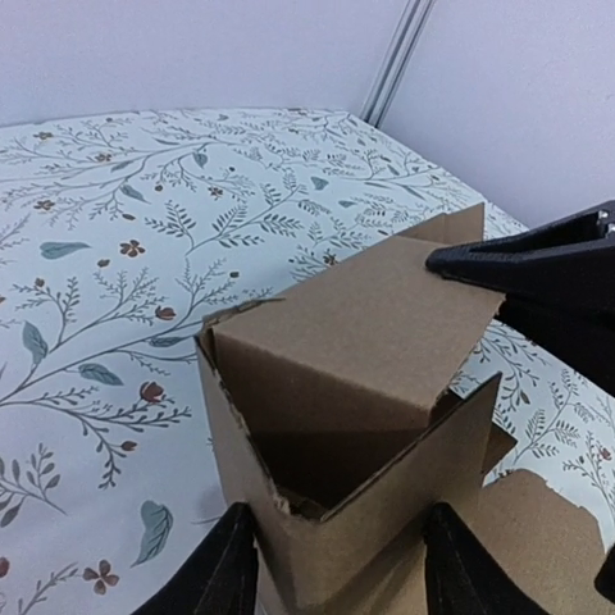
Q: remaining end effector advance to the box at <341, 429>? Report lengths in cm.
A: 1.1 centimetres
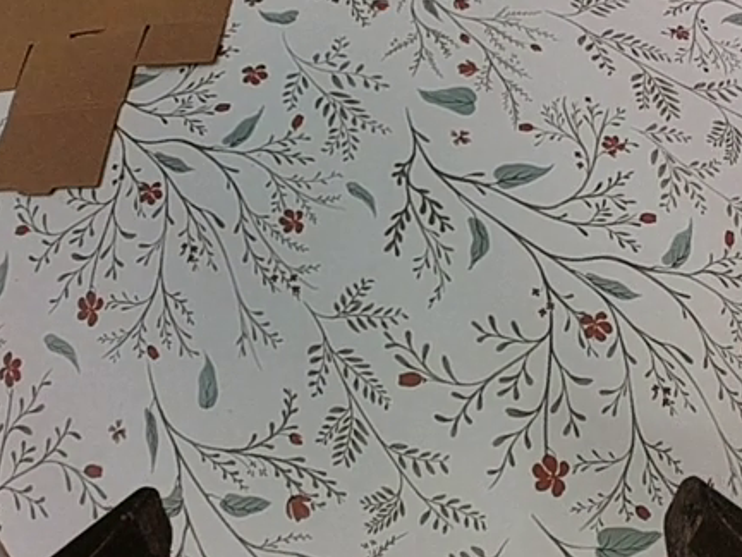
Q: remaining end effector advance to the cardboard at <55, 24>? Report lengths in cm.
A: 34.4 centimetres
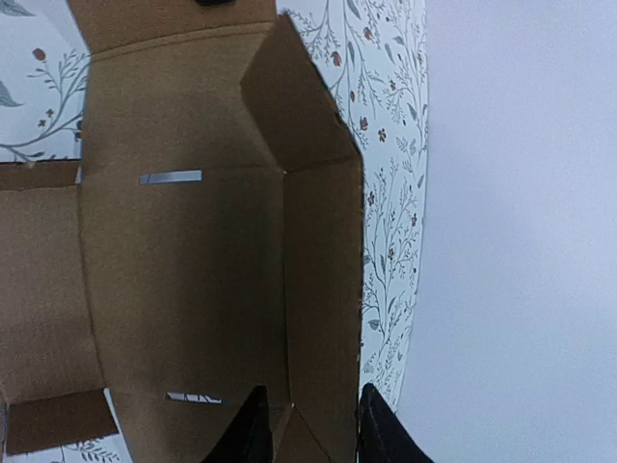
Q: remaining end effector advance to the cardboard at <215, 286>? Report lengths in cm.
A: 6.2 centimetres
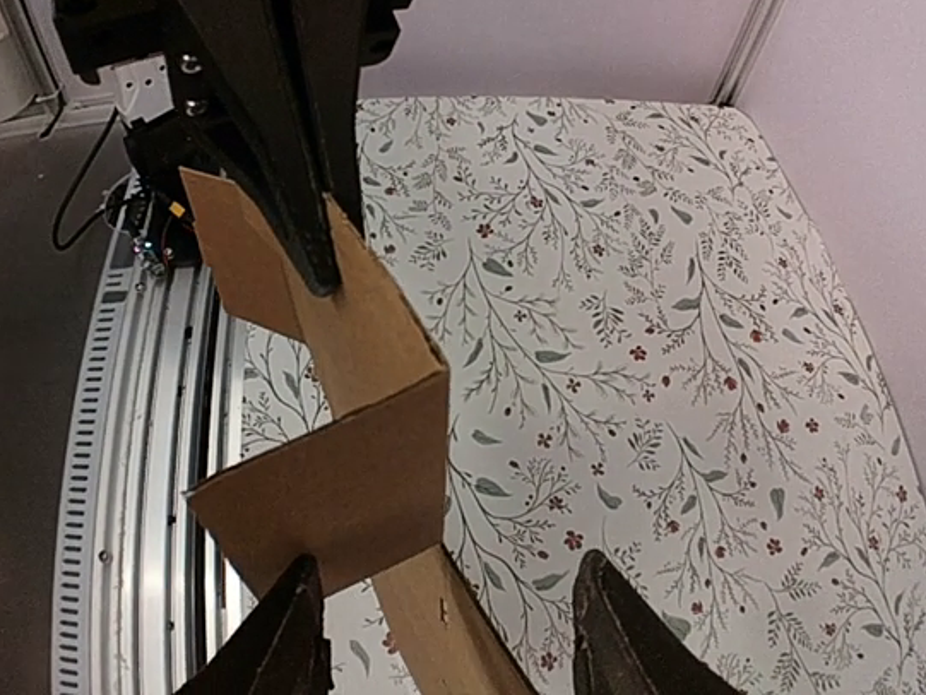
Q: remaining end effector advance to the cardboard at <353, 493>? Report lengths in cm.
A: 1.2 centimetres
